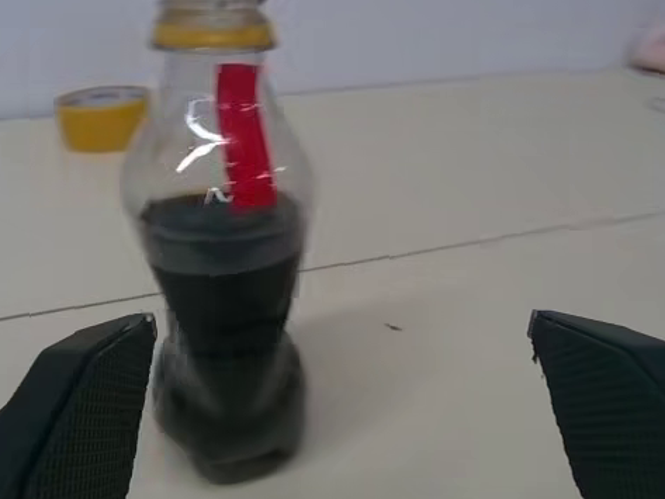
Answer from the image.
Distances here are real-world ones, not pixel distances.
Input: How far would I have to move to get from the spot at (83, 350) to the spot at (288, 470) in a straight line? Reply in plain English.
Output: I get 0.131 metres.
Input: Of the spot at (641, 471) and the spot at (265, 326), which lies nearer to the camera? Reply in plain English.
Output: Closer: the spot at (641, 471)
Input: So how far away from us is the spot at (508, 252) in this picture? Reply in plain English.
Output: Depth: 0.323 metres.
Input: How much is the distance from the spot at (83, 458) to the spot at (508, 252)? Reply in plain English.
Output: Roughly 0.289 metres in a straight line.
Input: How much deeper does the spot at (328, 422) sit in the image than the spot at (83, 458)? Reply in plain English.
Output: Around 0.140 metres deeper.
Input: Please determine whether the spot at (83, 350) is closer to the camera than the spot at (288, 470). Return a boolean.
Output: True
